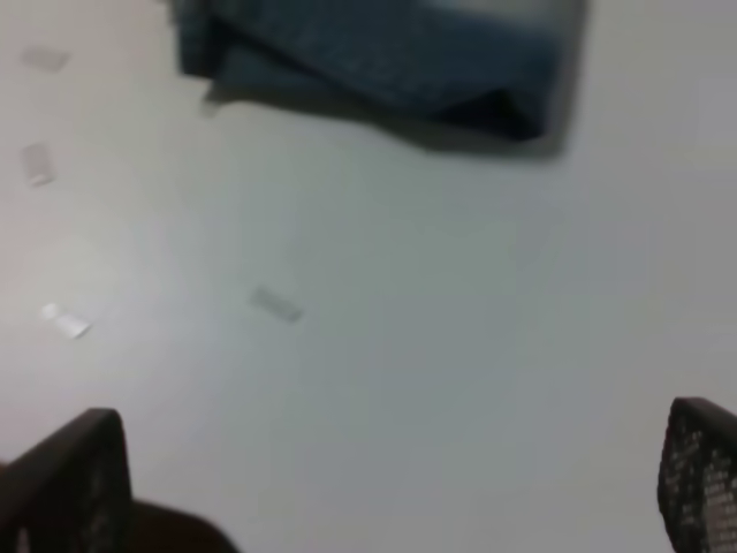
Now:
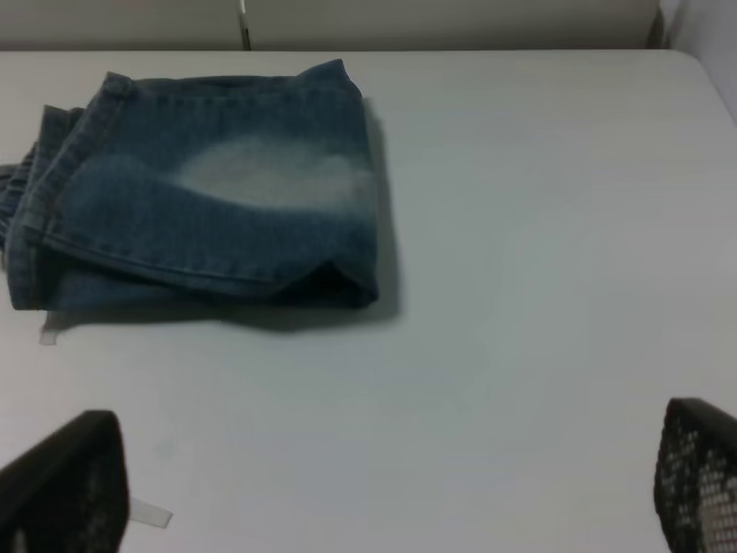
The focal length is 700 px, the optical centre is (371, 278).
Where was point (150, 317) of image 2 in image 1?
[306, 108]
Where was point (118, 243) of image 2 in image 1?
[286, 23]
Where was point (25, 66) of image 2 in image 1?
out of view
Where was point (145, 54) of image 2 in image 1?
out of view
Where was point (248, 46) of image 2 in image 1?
out of view
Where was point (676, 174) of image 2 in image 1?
out of view
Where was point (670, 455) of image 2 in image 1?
on the gripper
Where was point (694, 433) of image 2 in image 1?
on the gripper
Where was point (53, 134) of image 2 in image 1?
out of view
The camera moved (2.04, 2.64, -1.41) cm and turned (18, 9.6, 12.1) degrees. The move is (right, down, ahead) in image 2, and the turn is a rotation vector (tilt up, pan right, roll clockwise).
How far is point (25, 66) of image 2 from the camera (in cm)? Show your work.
Same point in image 1: out of view, so can't triangulate
Depth by eye ≈ 63.7 cm
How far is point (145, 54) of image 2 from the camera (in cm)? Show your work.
Same point in image 1: out of view, so can't triangulate
Depth by eye ≈ 65.4 cm
